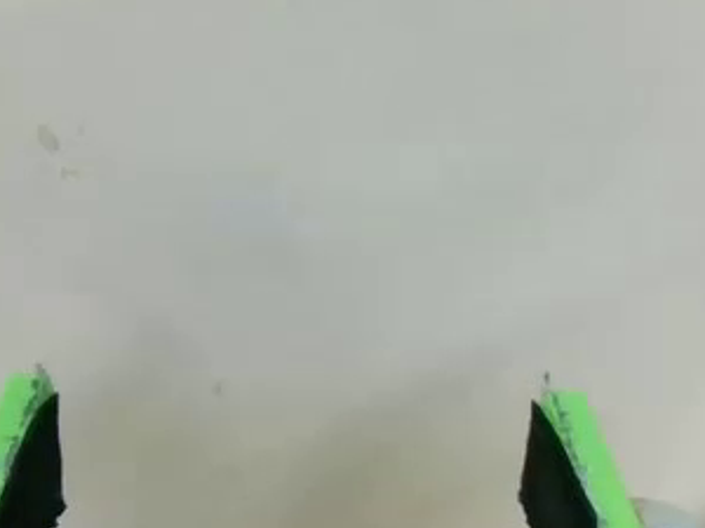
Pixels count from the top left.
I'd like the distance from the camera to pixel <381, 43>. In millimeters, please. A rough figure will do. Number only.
251
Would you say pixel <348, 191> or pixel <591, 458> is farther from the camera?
pixel <348, 191>
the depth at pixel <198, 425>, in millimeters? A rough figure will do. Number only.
251
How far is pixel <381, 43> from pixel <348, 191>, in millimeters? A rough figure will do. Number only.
46
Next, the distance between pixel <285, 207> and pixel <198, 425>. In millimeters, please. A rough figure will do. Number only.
71
